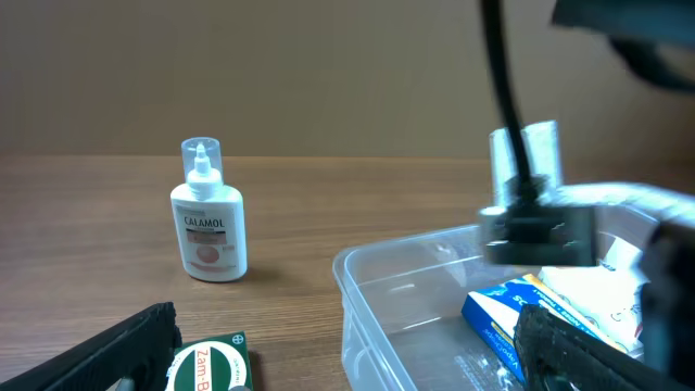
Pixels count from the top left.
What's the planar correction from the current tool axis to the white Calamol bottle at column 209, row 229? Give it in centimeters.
Left: 12.1 centimeters, down: 8.9 centimeters.
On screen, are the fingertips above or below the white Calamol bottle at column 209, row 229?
Below.
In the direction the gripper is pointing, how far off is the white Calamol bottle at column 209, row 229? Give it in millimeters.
About 192 millimeters.
